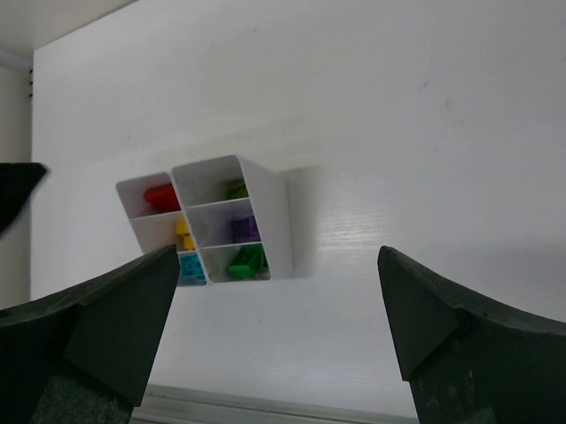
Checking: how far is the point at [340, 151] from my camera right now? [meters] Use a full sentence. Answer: Measured from the camera, the point at [340, 151] is 0.47 meters away.
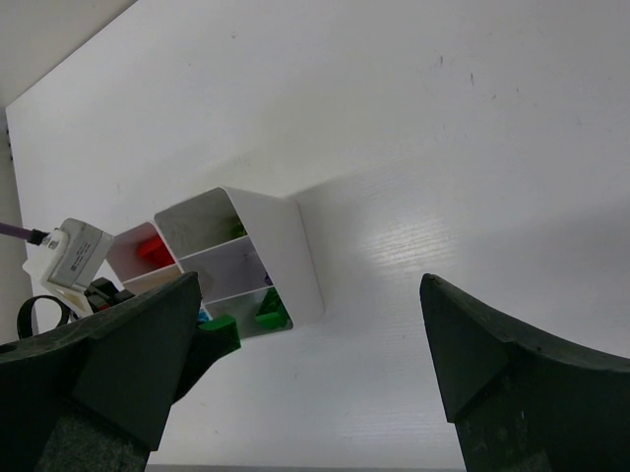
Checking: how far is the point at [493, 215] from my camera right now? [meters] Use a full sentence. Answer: Measured from the camera, the point at [493, 215] is 0.36 meters away.
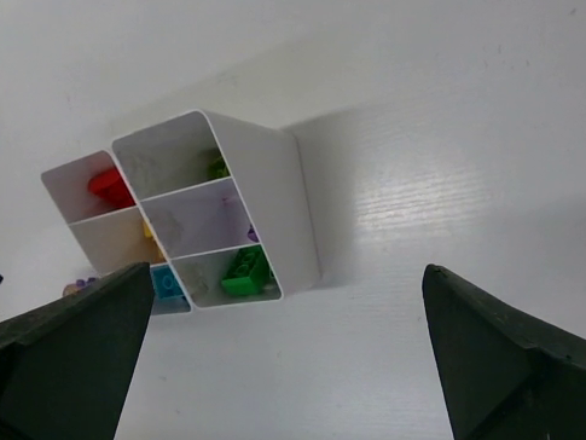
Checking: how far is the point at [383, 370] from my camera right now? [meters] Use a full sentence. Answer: Measured from the camera, the point at [383, 370] is 0.41 meters away.
